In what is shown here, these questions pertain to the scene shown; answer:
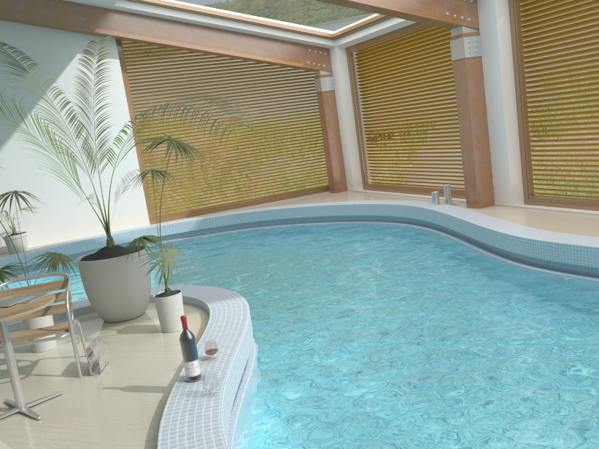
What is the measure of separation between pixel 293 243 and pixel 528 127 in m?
3.93

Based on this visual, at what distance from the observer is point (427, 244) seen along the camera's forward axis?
8.87 meters

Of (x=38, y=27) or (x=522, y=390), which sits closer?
(x=522, y=390)

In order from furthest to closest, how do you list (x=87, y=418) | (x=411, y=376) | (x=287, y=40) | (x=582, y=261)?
(x=287, y=40) → (x=582, y=261) → (x=411, y=376) → (x=87, y=418)

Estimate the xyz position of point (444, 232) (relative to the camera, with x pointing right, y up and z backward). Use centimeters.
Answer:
(214, -12, -950)

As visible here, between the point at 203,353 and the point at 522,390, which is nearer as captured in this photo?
the point at 522,390

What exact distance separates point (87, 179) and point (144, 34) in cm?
296

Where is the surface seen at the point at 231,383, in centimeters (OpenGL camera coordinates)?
(-45, -106, -430)

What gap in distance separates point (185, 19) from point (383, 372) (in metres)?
9.53

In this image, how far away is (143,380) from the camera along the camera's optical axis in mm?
4557

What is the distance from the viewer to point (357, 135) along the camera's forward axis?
1383cm

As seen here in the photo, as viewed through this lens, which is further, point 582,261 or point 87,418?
point 582,261

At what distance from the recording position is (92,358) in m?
4.87

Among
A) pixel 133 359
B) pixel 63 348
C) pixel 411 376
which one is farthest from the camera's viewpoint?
pixel 63 348

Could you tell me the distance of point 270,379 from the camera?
194 inches

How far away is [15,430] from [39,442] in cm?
33

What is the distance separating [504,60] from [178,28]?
647cm

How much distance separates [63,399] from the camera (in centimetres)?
442

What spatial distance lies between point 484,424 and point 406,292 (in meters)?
2.98

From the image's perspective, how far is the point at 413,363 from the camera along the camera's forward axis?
4823mm

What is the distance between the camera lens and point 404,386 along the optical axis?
4440mm

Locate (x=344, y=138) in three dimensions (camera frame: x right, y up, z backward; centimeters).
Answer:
(96, 184, -1397)

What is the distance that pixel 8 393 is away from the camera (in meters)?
4.69
